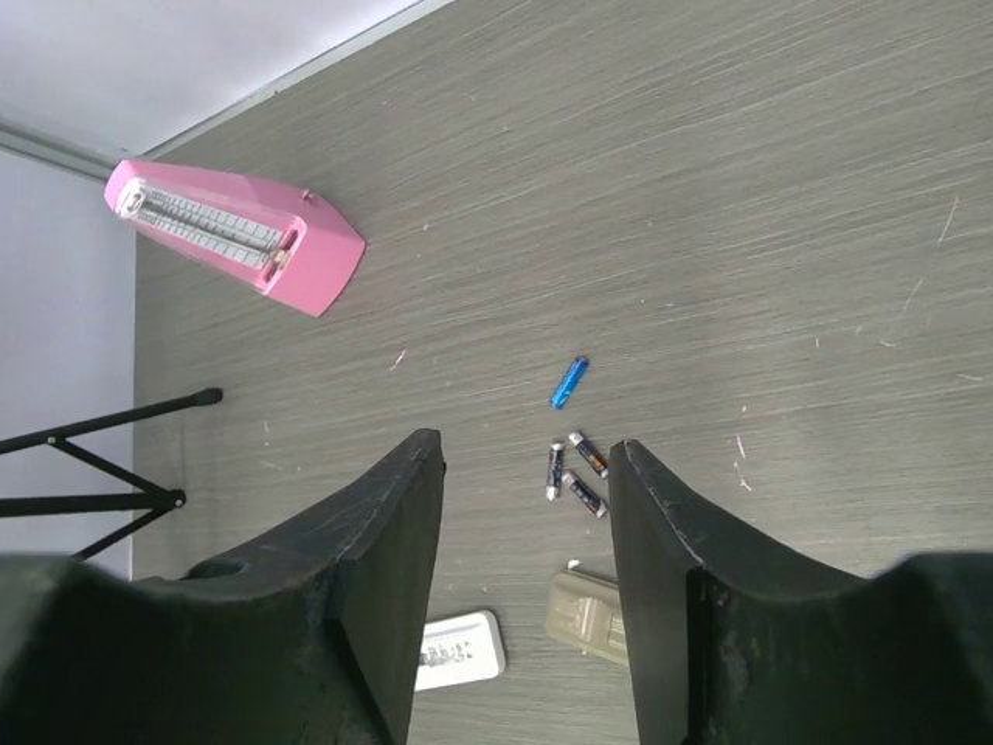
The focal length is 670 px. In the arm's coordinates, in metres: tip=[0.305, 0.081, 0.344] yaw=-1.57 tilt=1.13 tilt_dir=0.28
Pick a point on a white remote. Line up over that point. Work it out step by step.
White remote: at (463, 658)
Spot straight below the gripper: (798, 476)
Gap right in the picture ~ -0.252 m
Gap up in the picture ~ -0.138 m
Picture right, in the arm's axes = (cos(yaw), sin(yaw)) = (cos(-1.57), sin(-1.57)) = (0.001, -1.000)
Picture up, in the arm's axes = (-sin(yaw), cos(yaw)) = (1.000, 0.001)
Move = gap right * picture right + gap up * picture up = -0.252 * (0.001, -1.000) + (-0.138) * (1.000, 0.001) = (-0.138, 0.252) m
Goal = tip + move = (0.305, 0.081) + (-0.138, 0.252) = (0.167, 0.333) m
Distance to move = sqrt((-0.138)**2 + 0.252**2) = 0.287 m
Lined up before moving (within 0.02 m)? 0.287 >= 0.02, so no
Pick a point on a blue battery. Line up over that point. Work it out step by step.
Blue battery: at (576, 368)
Spot straight below the gripper: (798, 476)
Gap right in the picture ~ -0.154 m
Gap up in the picture ~ 0.083 m
Picture right, in the arm's axes = (cos(yaw), sin(yaw)) = (cos(-1.57), sin(-1.57)) = (0.001, -1.000)
Picture up, in the arm's axes = (-sin(yaw), cos(yaw)) = (1.000, 0.001)
Move = gap right * picture right + gap up * picture up = -0.154 * (0.001, -1.000) + 0.083 * (1.000, 0.001) = (0.083, 0.154) m
Goal = tip + move = (0.305, 0.081) + (0.083, 0.154) = (0.388, 0.235) m
Distance to move = sqrt(0.083**2 + 0.154**2) = 0.175 m
Lined up before moving (within 0.02 m)? 0.175 >= 0.02, so no
